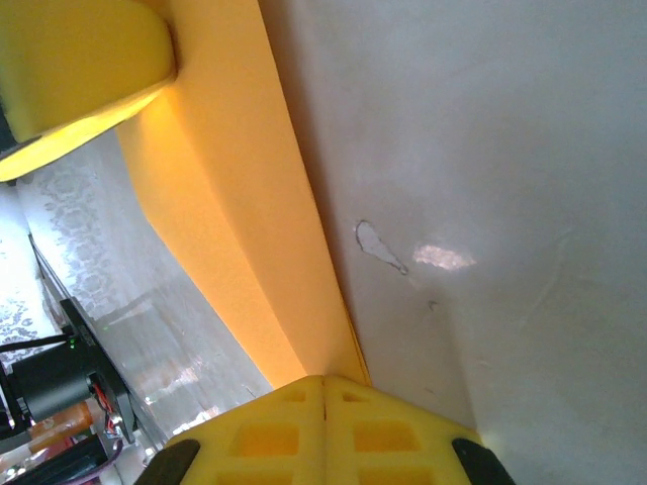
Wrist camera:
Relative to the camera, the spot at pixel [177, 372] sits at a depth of 195 mm.
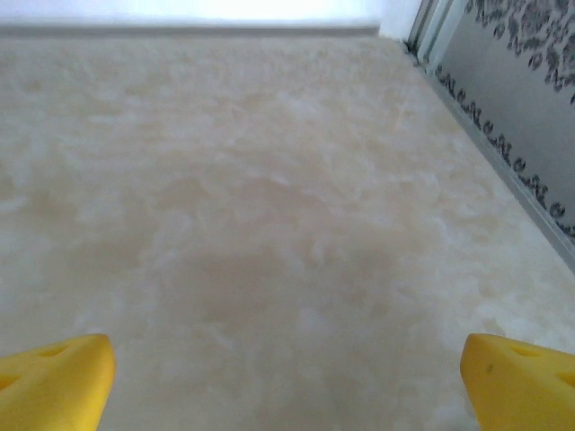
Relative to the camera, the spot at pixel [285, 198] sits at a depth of 253 mm.
